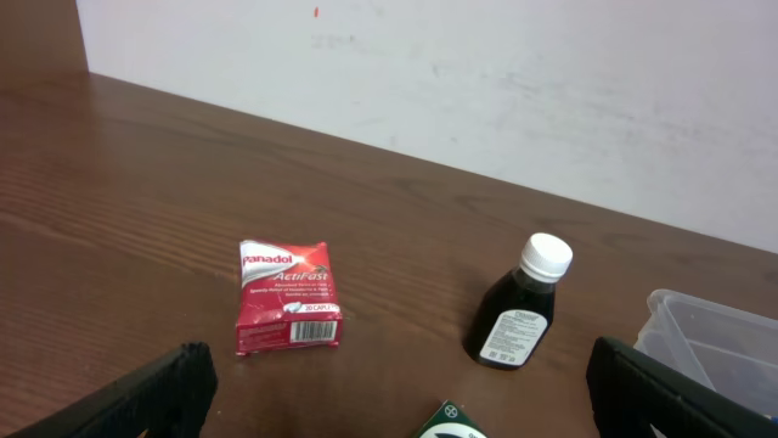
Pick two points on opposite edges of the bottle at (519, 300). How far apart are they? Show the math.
Real size ≈ 4.6 cm
Edges: (492, 287), (553, 317)
Size in the image = √((553 − 492)² + (317 − 287)²) = 68 px
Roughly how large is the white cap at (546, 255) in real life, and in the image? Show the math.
Real size ≈ 3.2 cm
Edges: (535, 279), (556, 237)
Size in the image = √((556 − 535)² + (279 − 237)²) = 47 px
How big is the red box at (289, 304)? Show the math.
Real size ≈ 7.8 cm
Edges: (289, 246), (289, 347)
Size in the image = 347 − 246 = 101 px
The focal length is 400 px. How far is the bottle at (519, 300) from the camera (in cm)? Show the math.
Depth = focal length × real size ÷ size in the image = 400 × 4.6 ÷ 68 = 27.1 cm
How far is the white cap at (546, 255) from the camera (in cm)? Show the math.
Depth = focal length × real size ÷ size in the image = 400 × 3.2 ÷ 47 = 27.2 cm
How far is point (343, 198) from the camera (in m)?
0.470
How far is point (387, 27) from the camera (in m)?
0.528
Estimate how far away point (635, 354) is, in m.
0.080
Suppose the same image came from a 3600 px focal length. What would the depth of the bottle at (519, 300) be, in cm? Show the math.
Depth = focal length × real size ÷ size in the image = 3600 × 4.6 ÷ 68 = 243.5 cm
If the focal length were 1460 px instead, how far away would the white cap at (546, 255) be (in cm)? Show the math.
Depth = focal length × real size ÷ size in the image = 1460 × 3.2 ÷ 47 = 99.4 cm
